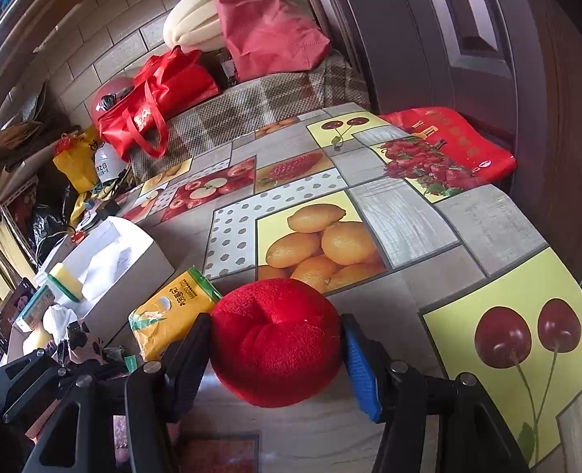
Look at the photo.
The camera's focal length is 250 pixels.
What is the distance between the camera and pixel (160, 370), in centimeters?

6.8cm.

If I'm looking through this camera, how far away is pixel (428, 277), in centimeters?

14.4cm.

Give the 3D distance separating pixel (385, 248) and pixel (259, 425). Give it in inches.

5.7in.

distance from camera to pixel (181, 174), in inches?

20.1in.

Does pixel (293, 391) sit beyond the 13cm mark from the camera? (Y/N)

N.

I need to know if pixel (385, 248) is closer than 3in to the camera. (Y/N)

N.

